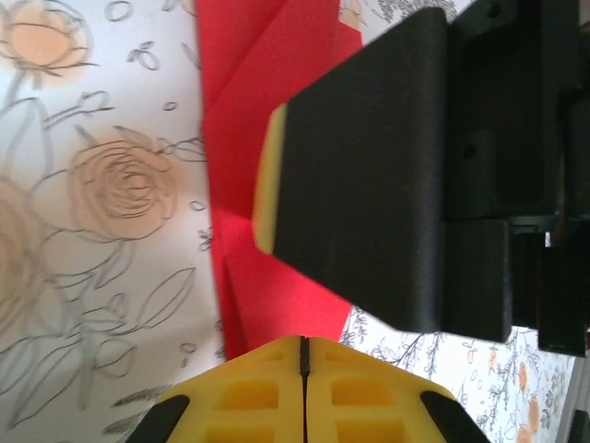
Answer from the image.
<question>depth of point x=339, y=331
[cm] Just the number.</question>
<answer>14.2</answer>
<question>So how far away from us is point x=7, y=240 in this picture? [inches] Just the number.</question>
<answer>3.0</answer>
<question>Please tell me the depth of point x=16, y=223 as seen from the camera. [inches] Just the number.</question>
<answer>3.0</answer>
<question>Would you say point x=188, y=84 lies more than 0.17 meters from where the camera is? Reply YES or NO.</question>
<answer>NO</answer>
